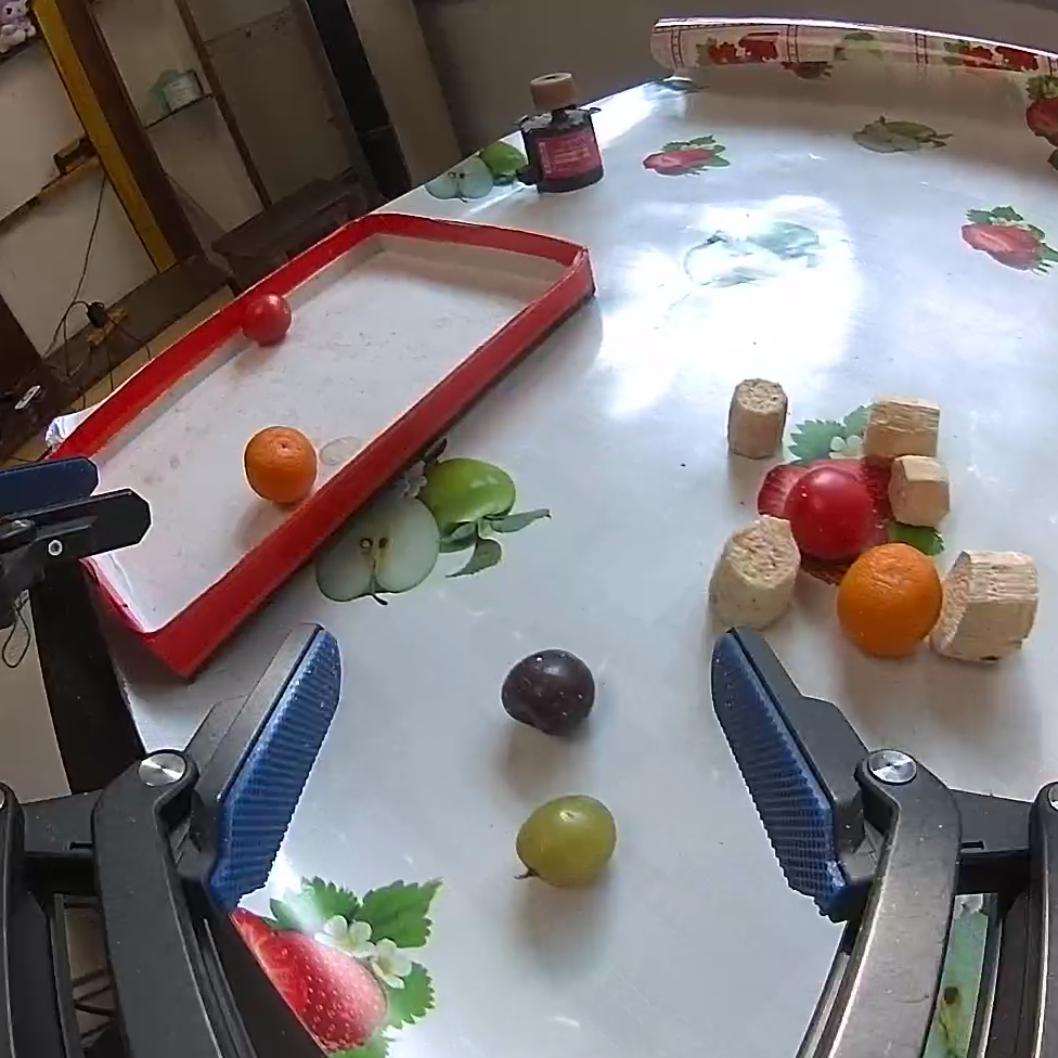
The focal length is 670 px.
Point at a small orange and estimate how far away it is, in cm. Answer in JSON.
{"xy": [278, 454], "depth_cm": 28.5}
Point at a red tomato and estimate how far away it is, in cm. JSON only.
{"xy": [831, 514], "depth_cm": 20.6}
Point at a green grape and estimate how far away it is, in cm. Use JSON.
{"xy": [567, 841], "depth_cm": 15.6}
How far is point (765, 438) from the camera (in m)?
0.250
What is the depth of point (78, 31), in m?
1.338
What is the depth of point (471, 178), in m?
0.526
